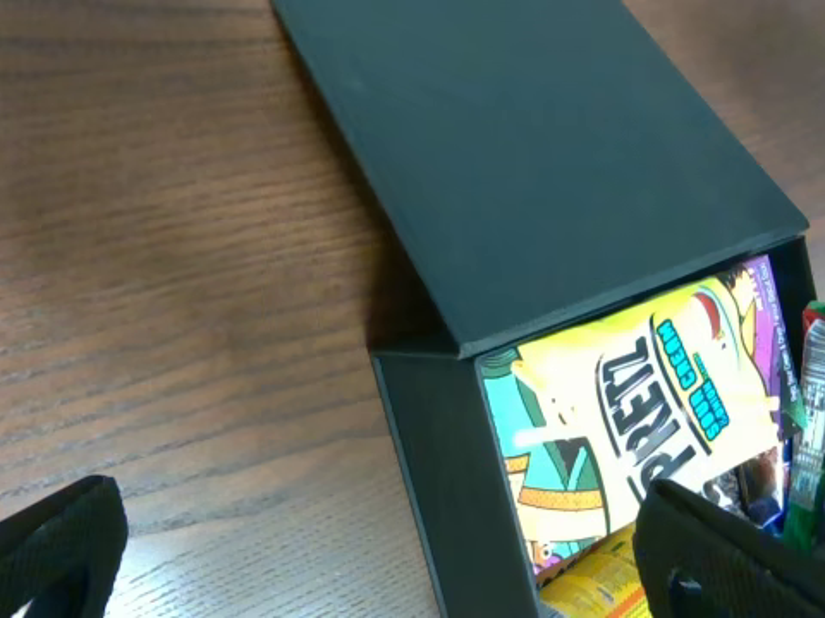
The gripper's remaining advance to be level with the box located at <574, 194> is 0.15 metres.
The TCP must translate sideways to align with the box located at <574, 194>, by 0.08 metres right.
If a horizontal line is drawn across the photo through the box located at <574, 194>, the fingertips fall below it.
